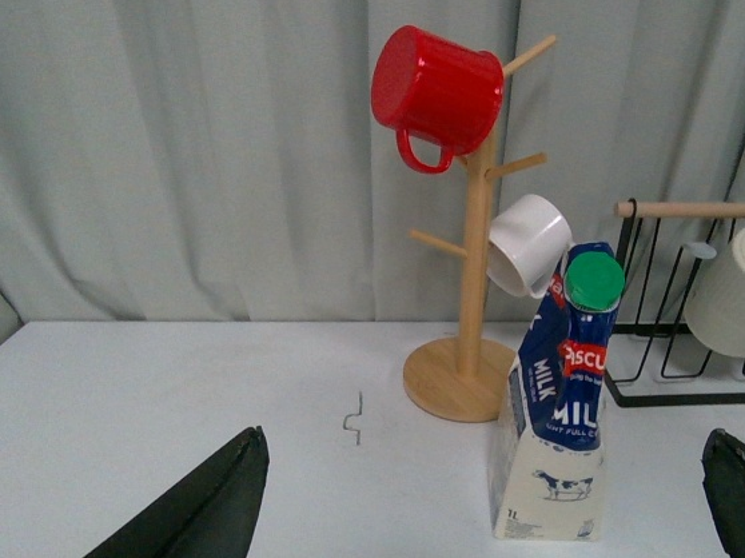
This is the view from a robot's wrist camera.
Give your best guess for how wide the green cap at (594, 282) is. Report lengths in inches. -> 1.2
